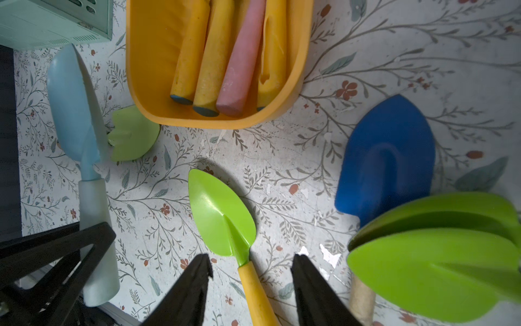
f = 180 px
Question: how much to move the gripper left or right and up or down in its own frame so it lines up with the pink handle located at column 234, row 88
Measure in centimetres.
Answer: left by 1.7 centimetres, then up by 6.8 centimetres

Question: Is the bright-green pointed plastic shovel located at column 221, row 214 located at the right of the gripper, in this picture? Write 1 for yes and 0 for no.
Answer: 0

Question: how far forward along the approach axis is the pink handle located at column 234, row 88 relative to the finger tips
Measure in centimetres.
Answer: 10.3 centimetres

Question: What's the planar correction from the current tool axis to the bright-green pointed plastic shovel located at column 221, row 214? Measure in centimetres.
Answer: left by 3.7 centimetres, then down by 6.1 centimetres

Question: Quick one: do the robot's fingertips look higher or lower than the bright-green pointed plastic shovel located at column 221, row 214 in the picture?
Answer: lower

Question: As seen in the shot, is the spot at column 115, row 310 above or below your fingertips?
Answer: below

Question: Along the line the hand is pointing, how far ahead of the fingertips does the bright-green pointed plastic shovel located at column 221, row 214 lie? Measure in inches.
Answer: 4.0 inches

